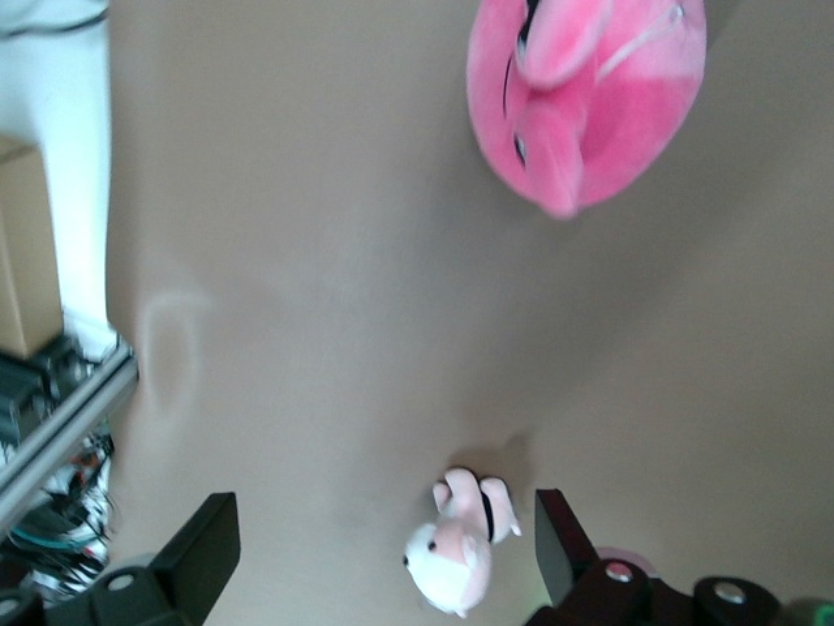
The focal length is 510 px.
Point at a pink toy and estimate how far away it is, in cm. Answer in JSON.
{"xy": [587, 98], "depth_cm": 28.0}
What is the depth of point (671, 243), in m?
0.483
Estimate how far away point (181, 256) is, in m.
0.597
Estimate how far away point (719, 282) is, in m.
0.498
